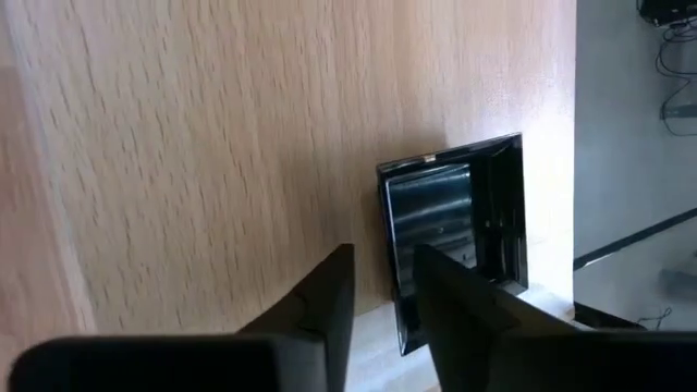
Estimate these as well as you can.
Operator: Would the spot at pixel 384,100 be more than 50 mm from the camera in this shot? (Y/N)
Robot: Y
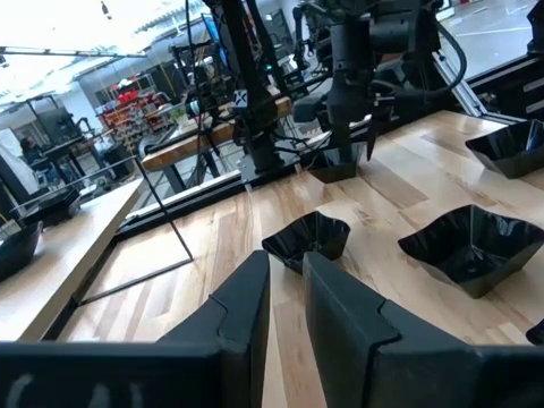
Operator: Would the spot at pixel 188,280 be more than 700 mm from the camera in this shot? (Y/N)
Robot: N
